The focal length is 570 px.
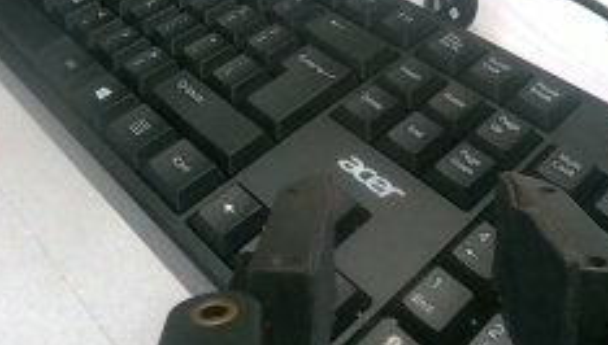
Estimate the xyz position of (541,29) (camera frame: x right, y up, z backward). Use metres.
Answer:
(0.102, 0.062, -0.234)

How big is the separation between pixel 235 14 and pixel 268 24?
1.4cm

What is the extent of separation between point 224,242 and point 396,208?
0.048 metres

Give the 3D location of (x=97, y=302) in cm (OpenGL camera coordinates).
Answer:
(-5.9, -3.8, -16.9)

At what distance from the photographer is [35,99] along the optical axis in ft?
0.761

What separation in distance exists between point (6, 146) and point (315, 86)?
0.117 meters

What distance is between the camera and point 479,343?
12.6cm

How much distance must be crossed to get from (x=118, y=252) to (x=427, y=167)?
0.323 ft

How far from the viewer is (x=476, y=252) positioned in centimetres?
14.1

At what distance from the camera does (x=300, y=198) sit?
0.093 metres

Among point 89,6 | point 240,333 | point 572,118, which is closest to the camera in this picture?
point 240,333

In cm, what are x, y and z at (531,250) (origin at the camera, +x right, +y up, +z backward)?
(3.4, -1.2, -8.2)

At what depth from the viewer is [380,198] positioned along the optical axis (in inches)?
6.35

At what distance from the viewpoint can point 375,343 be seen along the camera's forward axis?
0.427 ft

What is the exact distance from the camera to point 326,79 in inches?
7.51

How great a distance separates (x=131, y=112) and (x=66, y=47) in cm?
5.1

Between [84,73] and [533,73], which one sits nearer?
[533,73]

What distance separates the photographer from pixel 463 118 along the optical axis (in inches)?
6.77

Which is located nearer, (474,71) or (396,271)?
(396,271)

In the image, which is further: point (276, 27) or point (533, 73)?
point (276, 27)

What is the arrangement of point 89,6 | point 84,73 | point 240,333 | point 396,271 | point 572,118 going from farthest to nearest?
point 89,6 > point 84,73 > point 572,118 > point 396,271 > point 240,333

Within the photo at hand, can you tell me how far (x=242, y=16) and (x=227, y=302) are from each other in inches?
6.50

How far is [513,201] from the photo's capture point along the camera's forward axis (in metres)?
0.089
